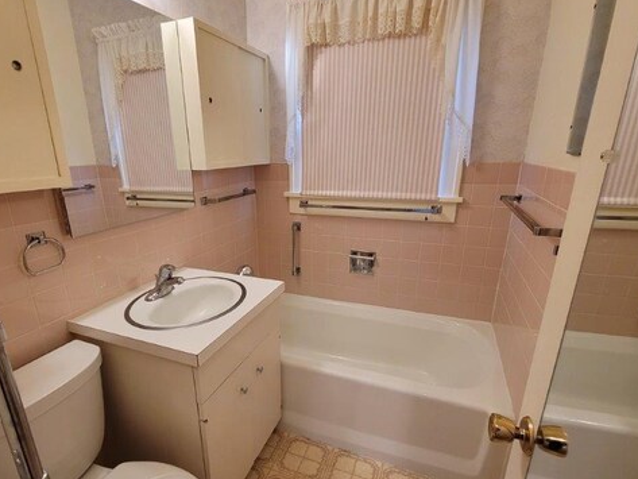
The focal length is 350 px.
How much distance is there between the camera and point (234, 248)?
2082 millimetres

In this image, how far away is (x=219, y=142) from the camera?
1645mm

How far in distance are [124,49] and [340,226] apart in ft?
4.48

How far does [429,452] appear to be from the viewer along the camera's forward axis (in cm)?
153

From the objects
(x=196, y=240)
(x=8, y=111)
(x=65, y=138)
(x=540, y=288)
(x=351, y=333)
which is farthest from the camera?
(x=351, y=333)

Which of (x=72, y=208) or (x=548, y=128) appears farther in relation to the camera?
(x=548, y=128)

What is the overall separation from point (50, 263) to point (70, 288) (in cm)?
11

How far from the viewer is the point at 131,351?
1.05 m

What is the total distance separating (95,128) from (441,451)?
1858 mm

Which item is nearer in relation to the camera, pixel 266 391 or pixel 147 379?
pixel 147 379

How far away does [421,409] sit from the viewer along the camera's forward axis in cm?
150

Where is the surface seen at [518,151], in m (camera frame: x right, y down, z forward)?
(0.95, -0.41, 1.85)

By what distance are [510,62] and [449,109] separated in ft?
1.02

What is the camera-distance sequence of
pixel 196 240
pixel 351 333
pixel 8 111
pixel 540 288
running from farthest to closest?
pixel 351 333, pixel 196 240, pixel 540 288, pixel 8 111

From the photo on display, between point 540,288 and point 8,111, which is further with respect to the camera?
point 540,288

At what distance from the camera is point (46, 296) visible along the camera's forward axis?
39.5 inches

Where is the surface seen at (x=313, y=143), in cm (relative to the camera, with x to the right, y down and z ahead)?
(-5, -54, 207)

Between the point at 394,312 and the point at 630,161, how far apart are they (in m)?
1.57

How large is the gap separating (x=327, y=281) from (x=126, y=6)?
1683 mm

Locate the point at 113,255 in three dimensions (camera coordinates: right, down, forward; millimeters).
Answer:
(-781, 64, 1258)

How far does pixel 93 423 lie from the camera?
98 centimetres

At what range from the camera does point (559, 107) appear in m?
1.45

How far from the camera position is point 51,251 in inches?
40.2
